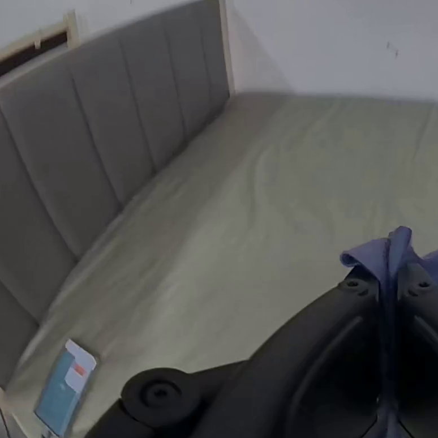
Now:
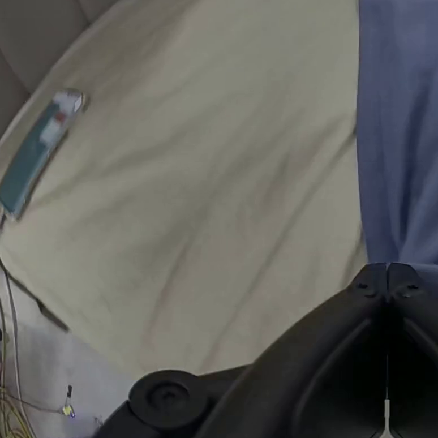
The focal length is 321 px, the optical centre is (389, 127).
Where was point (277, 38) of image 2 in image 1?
[241, 329]
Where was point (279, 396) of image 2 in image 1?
on the gripper
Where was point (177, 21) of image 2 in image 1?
[156, 289]
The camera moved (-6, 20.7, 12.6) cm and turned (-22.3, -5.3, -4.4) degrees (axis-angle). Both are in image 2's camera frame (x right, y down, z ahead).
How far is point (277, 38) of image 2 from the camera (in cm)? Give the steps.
Match in image 1: (241, 329)
Lens distortion: too large to triangulate
Depth by eye: about 33.7 cm
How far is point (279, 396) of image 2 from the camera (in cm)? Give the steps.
Match in image 1: it moves with the camera, so can't triangulate
Depth by eye: about 4.4 cm
